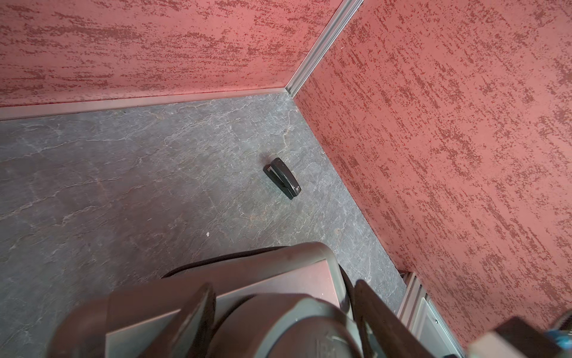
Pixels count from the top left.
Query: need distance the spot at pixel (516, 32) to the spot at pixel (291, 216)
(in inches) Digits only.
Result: 22.1
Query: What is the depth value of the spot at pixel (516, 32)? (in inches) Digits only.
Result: 15.0
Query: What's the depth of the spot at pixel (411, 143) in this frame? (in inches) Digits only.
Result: 21.9
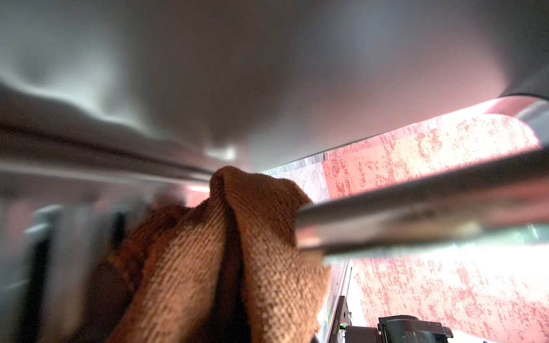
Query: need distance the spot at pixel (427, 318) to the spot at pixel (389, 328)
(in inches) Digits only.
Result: 16.3
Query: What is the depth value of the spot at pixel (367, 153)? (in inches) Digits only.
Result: 23.5
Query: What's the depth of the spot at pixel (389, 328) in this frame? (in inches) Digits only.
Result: 10.4
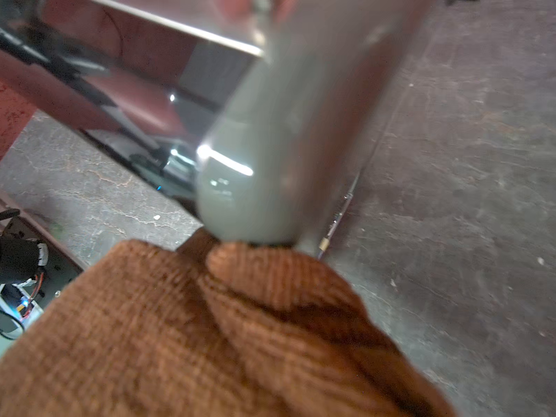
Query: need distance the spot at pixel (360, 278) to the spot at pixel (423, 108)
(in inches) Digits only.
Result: 8.9
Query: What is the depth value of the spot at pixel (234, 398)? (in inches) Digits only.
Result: 2.0
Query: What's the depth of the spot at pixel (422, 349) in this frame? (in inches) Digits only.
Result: 10.2
